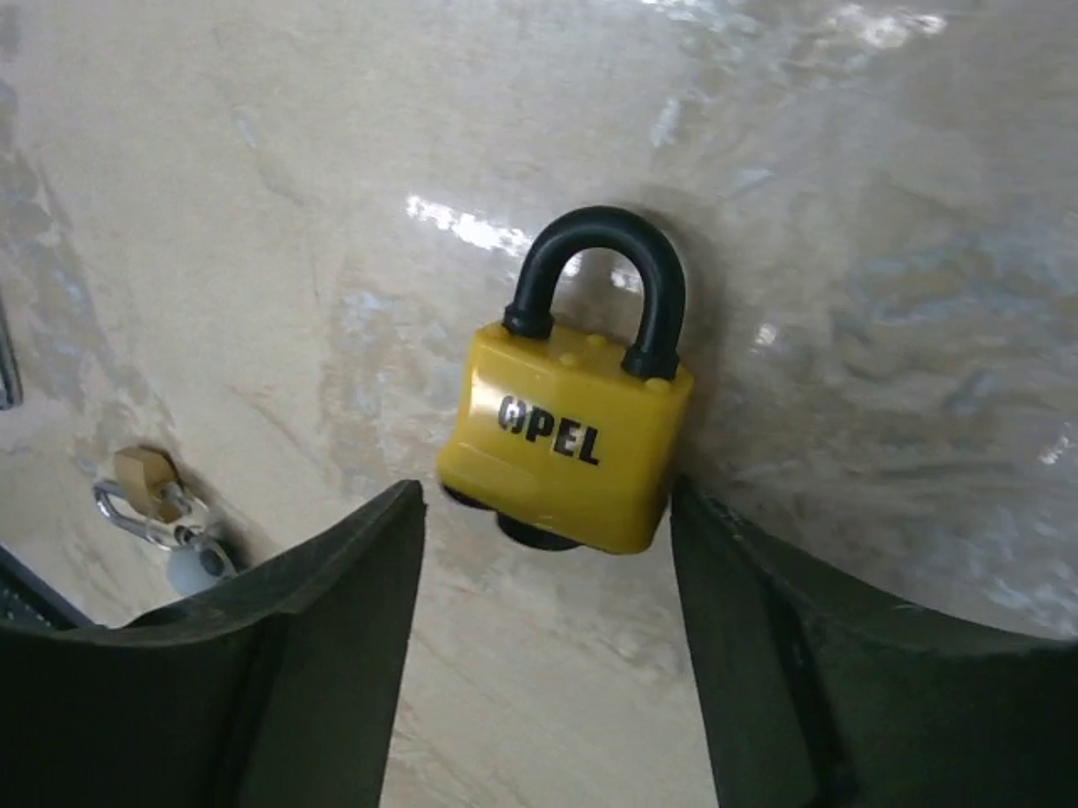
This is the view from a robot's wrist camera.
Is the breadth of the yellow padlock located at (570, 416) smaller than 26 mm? no
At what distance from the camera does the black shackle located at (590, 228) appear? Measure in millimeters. around 118 mm
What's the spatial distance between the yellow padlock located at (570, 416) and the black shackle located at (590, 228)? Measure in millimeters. around 34 mm
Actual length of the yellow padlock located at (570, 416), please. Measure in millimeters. around 71 mm
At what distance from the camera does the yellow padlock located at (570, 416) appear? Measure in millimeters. around 122 mm
